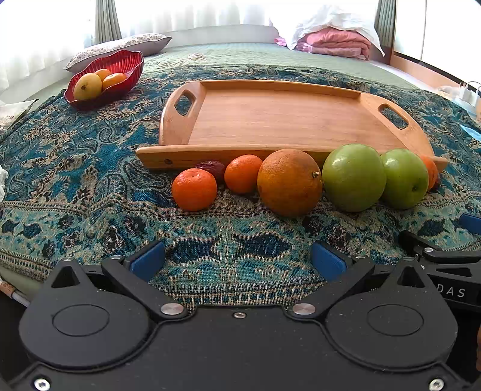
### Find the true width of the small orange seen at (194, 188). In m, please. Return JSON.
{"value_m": 0.035}

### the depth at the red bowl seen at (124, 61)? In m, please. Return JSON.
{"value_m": 0.478}

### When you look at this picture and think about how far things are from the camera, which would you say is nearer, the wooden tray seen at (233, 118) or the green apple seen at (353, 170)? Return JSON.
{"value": "green apple"}

